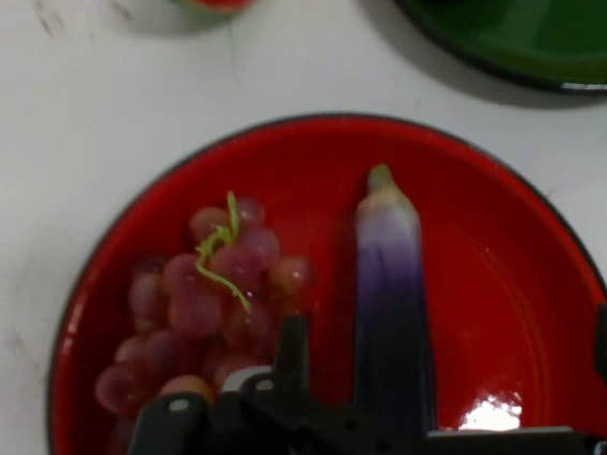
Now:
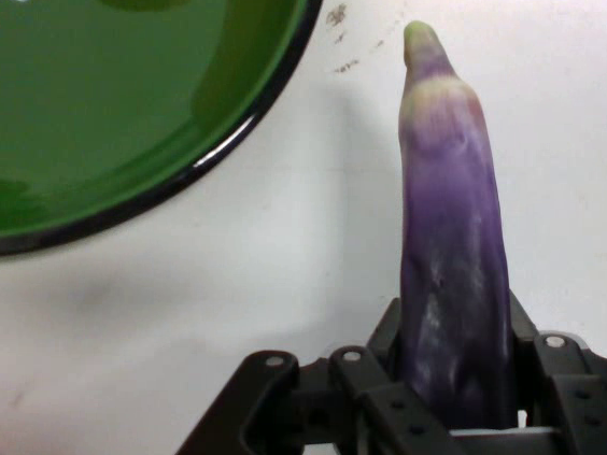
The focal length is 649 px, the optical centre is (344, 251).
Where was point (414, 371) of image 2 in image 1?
out of view
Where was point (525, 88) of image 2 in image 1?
out of view
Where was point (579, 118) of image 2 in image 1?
out of view
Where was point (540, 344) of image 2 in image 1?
on the gripper
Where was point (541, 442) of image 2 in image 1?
on the gripper
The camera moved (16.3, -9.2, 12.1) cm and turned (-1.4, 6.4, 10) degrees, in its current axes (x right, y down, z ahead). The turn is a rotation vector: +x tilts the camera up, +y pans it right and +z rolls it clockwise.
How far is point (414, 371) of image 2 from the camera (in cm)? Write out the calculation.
Same point in image 1: out of view, so can't triangulate
Depth ≈ 15.7 cm
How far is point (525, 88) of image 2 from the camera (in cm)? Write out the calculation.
Same point in image 1: out of view, so can't triangulate
Depth ≈ 22.6 cm
